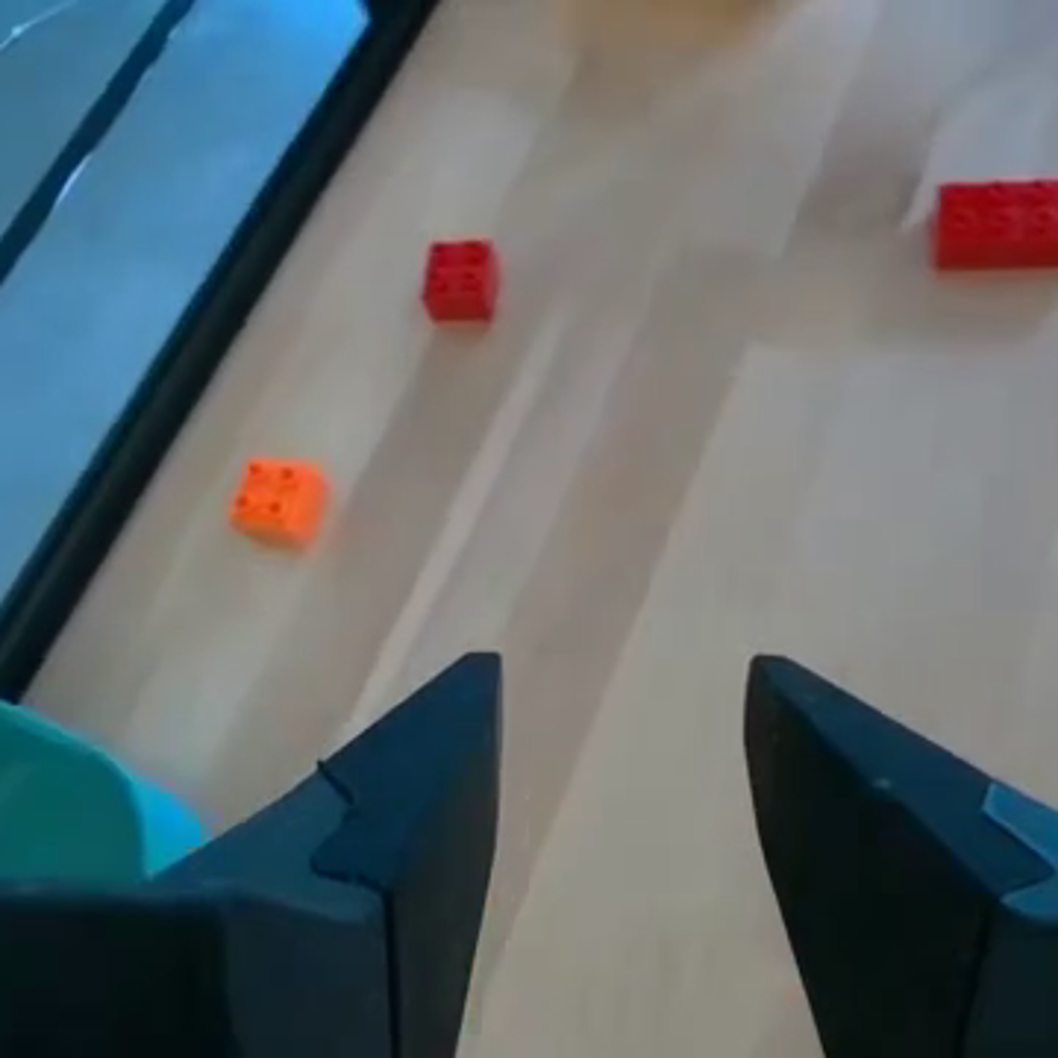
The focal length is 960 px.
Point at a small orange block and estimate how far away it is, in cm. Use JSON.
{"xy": [277, 509], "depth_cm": 41.7}
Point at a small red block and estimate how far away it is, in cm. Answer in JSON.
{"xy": [459, 263], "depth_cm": 45.2}
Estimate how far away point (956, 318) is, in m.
0.41
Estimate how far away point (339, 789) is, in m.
0.07
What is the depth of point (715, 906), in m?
0.34
